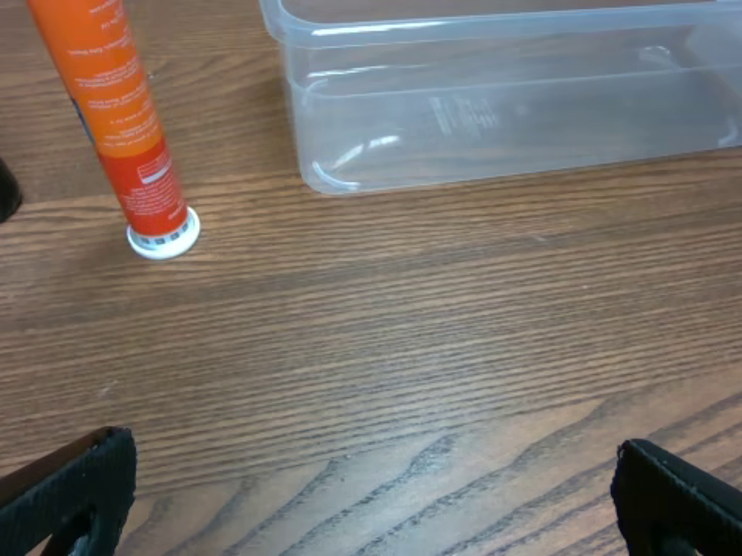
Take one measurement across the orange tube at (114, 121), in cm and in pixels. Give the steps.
Physical span ≈ 2.6 cm
Edge pixels: (88, 133), (154, 105)
Apparent span = √((154 − 88)² + (133 − 105)²) = 72 px
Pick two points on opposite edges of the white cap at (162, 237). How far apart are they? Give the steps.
Physical span ≈ 3.2 cm
Edge pixels: (133, 247), (200, 226)
Apparent span = √((200 − 133)² + (247 − 226)²) = 70 px
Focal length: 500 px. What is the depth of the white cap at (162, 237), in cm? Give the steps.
Depth = focal length × physical span ÷ apparent span = 500 × 3.2 ÷ 70 = 22.9 cm
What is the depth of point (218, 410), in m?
0.202
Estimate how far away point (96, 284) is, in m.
0.232
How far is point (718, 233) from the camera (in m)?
0.271
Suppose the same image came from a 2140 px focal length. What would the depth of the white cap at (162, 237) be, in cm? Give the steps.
Depth = focal length × physical span ÷ apparent span = 2140 × 3.2 ÷ 70 = 97.8 cm
